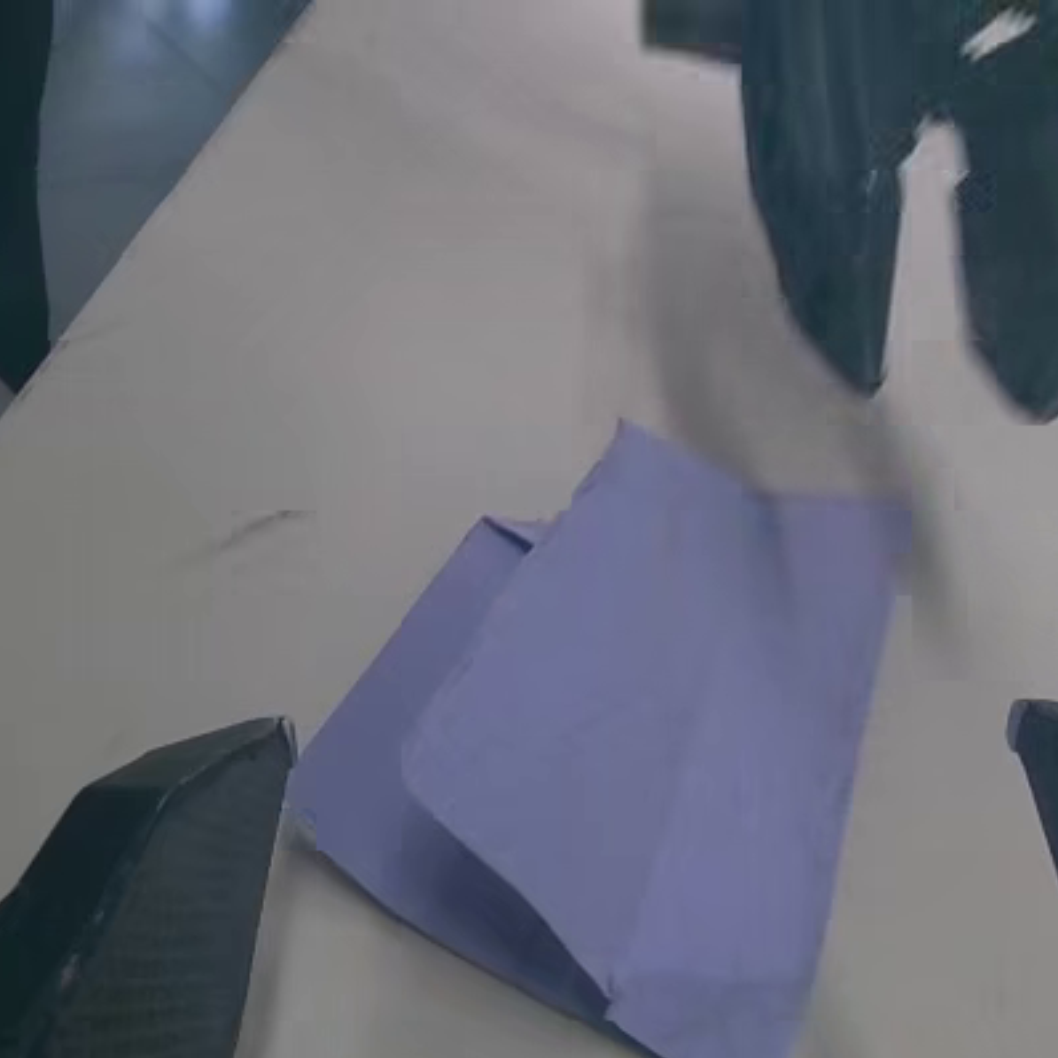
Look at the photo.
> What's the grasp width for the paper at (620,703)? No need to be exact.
0.08 meters
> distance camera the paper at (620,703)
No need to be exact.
0.16 meters
